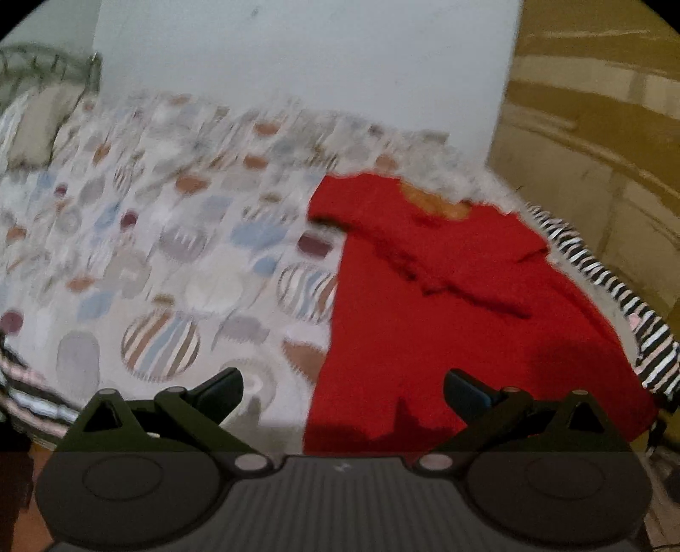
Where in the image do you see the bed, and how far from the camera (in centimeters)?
(170, 271), 32.8 centimeters

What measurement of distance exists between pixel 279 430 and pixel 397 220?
0.357 metres

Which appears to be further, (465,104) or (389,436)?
(465,104)

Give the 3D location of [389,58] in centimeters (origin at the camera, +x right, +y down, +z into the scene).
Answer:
(22.5, -118.2, 124.1)

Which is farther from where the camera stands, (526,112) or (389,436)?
(526,112)

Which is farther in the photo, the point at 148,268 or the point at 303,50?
the point at 303,50

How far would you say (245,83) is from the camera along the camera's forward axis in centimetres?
125.9

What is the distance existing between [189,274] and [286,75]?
141.2cm

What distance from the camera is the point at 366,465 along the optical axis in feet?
0.190

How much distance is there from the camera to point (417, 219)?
1.621 feet

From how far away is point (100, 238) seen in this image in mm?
386

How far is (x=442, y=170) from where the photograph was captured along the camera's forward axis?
754 mm

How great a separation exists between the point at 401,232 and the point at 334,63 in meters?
1.331

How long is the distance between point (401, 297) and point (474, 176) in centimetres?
62.1

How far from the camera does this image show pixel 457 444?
68 mm

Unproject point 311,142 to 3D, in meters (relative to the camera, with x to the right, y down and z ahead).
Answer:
(-0.076, -0.355, 0.675)

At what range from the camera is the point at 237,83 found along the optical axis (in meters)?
1.252

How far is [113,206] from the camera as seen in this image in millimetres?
425
